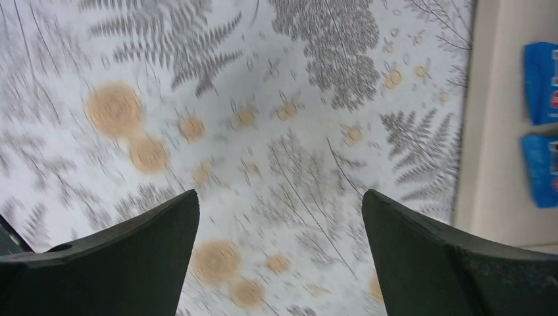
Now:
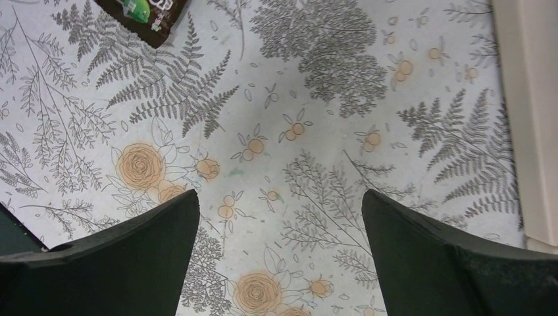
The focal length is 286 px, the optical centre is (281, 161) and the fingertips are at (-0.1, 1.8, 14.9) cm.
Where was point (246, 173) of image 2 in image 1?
[230, 142]
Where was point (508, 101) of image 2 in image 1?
[466, 127]
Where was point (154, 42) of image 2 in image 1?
out of view
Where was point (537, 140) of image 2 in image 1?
[481, 163]
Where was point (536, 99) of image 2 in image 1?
[488, 130]
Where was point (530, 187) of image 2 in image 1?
[466, 203]
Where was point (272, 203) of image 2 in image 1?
[249, 176]
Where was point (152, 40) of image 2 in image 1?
out of view
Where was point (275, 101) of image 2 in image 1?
[275, 77]
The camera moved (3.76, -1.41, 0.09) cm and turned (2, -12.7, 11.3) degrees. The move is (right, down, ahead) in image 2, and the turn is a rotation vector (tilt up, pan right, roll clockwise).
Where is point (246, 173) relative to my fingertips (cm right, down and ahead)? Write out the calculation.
Same point in image 1: (230, 142)
Lens distortion: small
Without the rotation = (230, 142) rotated by (-2, 12.7, -11.3) degrees = (292, 156)
Disparity in x = 292 - 246 = 46 px
Pixels from centre = 292 - 281 = 11 px
Depth = (focal length * move right - pixels from centre * move ahead) / disparity = (286 * 3.76 - 11 * 0.09) / 46 = (1075.36 - 0.99) / 46 = 1074.37 / 46 = 23.4 cm
Right of the camera = (x - centre x) * depth / focal length = (246 - 281) * 23.4 / 286 = -2.9 cm
Down from the camera = (y - centre y) * depth / focal length = (173 - 161) * 23.4 / 286 = 1.0 cm
Offset = (right, down, depth) - fingertips = (-2.9, 1.0, 23.4) - (-0.1, 1.8, 14.9) = (-2.8, -0.8, 8.5) cm
If I closed now, would that point be between the fingertips? no
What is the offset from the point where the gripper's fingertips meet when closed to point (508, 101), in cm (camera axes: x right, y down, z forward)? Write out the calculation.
Same point in image 1: (466, 127)
Lens distortion: small
Without the rotation = (466, 127) rotated by (-2, 12.7, -11.3) degrees = (559, 82)
Disparity in x = 559 - 508 = 51 px
Pixels from centre = 559 - 281 = 278 px
Depth = (focal length * move right - pixels from centre * move ahead) / disparity = (286 * 3.76 - 278 * 0.09) / 51 = (1075.36 - 25.02) / 51 = 1050.34 / 51 = 20.6 cm
Right of the camera: about 16.6 cm
Down from the camera: about -4.5 cm
Offset = (right, down, depth) - fingertips = (16.6, -4.5, 20.6) - (-0.1, 1.8, 14.9) = (16.7, -6.3, 5.7) cm
If I closed now, would that point be between the fingertips? no
